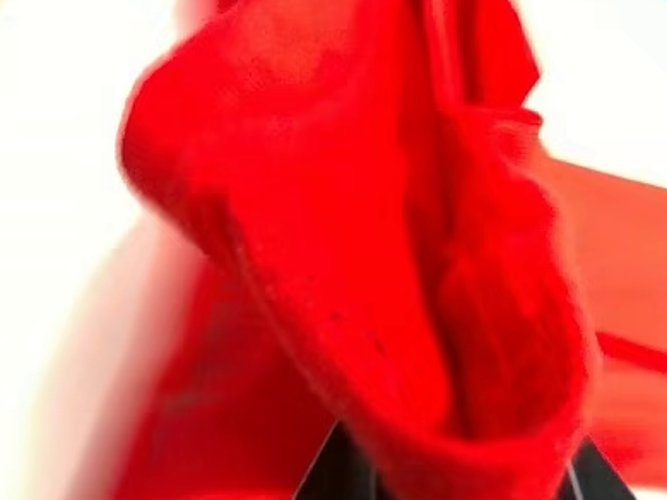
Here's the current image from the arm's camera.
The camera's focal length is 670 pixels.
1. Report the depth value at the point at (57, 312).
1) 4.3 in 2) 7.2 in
2
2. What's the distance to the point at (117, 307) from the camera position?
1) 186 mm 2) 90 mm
1
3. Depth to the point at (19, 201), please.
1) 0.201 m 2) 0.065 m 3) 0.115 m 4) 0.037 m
1
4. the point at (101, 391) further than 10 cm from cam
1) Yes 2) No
1
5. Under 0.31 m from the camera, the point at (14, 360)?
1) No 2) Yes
2
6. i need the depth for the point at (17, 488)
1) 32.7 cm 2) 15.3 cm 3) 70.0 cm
2
